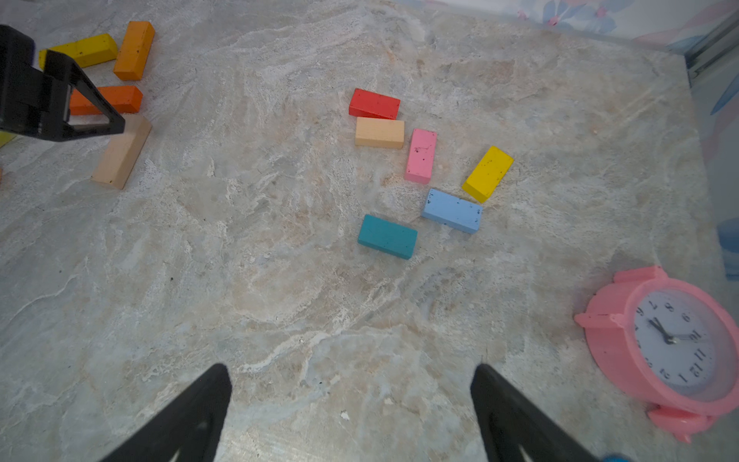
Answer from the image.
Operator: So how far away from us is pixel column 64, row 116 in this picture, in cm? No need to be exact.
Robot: approximately 22 cm
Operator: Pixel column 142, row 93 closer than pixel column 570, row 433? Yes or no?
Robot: no
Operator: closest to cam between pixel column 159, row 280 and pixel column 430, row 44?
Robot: pixel column 159, row 280
